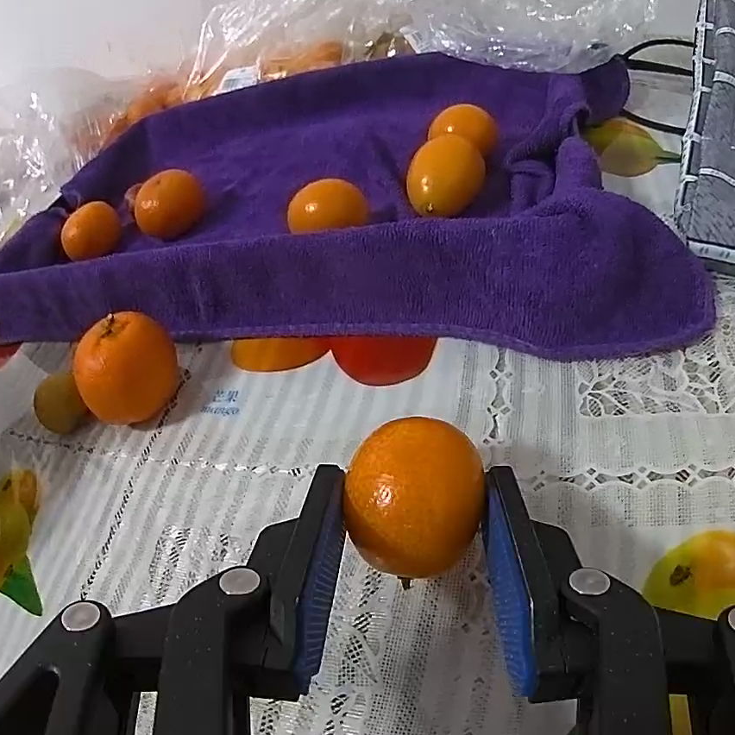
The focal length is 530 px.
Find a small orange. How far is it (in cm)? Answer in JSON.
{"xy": [415, 507], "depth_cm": 10.2}
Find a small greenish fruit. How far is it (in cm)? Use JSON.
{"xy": [58, 402], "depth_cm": 18.0}
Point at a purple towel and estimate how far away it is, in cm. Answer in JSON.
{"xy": [368, 268], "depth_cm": 17.5}
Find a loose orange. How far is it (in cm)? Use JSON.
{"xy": [125, 367], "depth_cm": 16.7}
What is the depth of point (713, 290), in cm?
16.0
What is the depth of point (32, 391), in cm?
21.7
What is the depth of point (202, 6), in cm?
41.3
